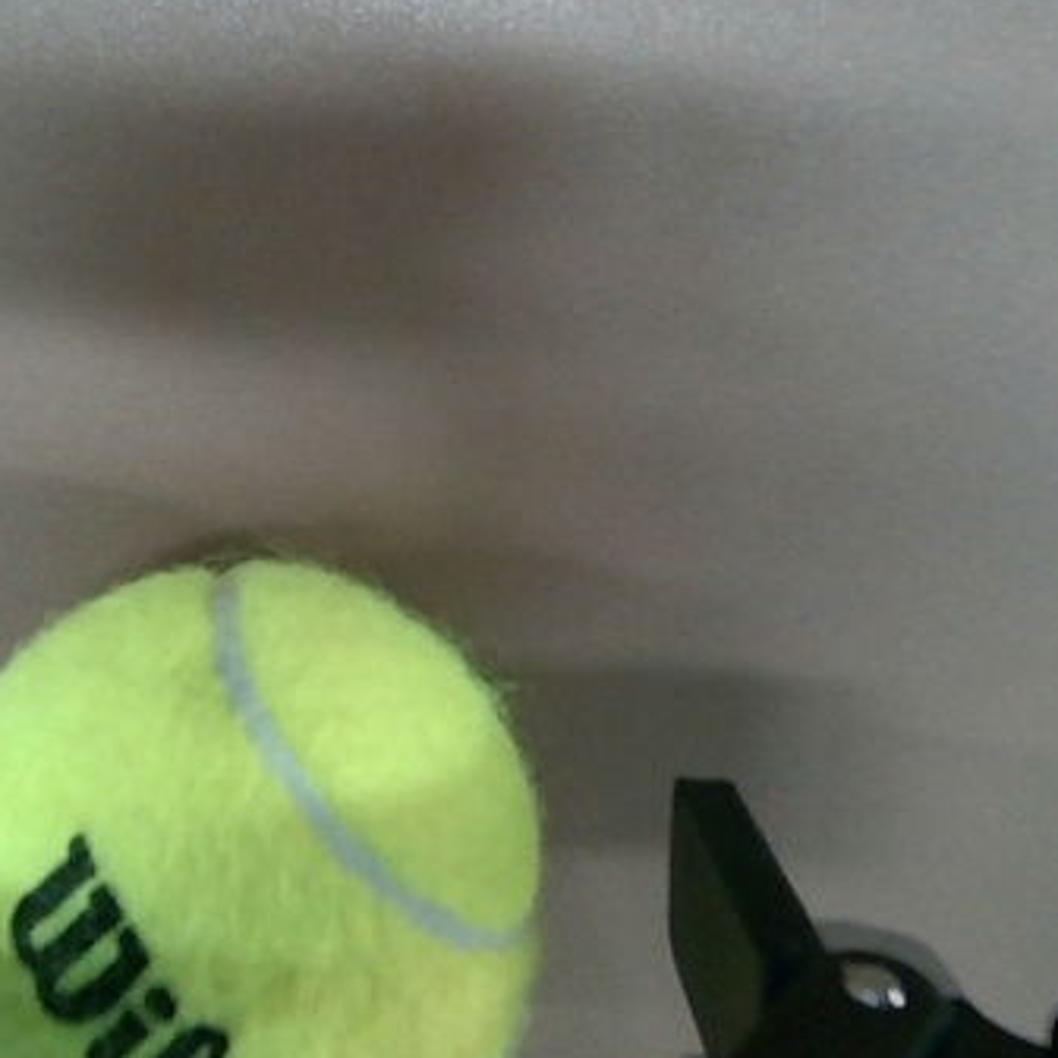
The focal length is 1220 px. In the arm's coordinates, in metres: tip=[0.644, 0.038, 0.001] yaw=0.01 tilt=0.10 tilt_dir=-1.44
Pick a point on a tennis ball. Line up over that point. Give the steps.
Tennis ball: at (221, 851)
Spot straight below the gripper: (324, 807)
Offset right in the image ≈ -0.007 m
Offset up in the image ≈ 0.023 m (measured in the arm's xy plane; from this camera angle, the point appears below the landing spot)
Image right, in the arm's axes = (cos(yaw), sin(yaw)) = (cos(0.01), sin(0.01)) = (1.000, 0.010)
Image up, in the arm's axes = (-sin(yaw), cos(yaw)) = (-0.010, 1.000)
Move = offset right · image right + offset up · image up = -0.007 · (1.000, 0.010) + 0.023 · (-0.010, 1.000) = (-0.007, 0.023) m
Target = tip + move = (0.644, 0.038) + (-0.007, 0.023) = (0.637, 0.061) m
Distance to move = √((-0.007)² + 0.023²) = 0.024 m
Lined up already (within 0.02 m)? 0.024 ≥ 0.02, so no
